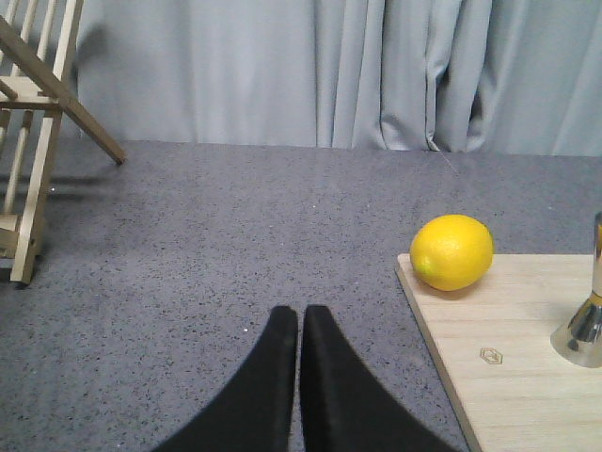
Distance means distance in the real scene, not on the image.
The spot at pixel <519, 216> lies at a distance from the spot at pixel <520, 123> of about 25.9 cm.
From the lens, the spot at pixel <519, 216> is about 60.2 cm away.
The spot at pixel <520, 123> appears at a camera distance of 79.1 cm.
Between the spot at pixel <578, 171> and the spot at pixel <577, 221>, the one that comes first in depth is the spot at pixel <577, 221>.
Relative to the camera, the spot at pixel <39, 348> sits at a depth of 36.8 cm.
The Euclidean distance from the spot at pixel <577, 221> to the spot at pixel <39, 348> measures 61.1 cm.
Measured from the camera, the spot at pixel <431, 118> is 73.8 cm away.
